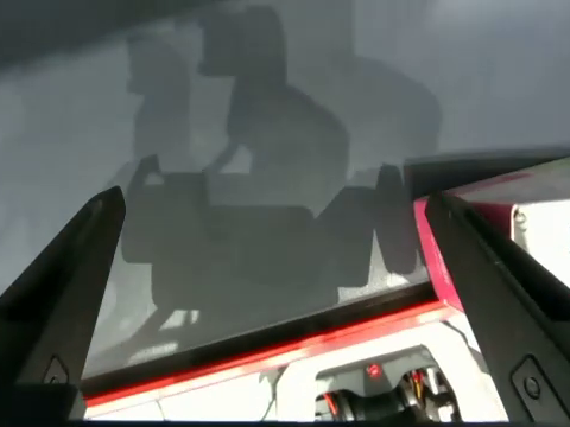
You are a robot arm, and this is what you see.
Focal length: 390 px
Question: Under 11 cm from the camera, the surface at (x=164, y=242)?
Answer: no

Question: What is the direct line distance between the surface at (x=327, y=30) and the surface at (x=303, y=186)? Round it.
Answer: 7 cm

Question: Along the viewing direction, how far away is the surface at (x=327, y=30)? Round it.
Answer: 17 cm

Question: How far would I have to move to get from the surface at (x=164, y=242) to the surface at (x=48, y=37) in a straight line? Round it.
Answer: 10 cm

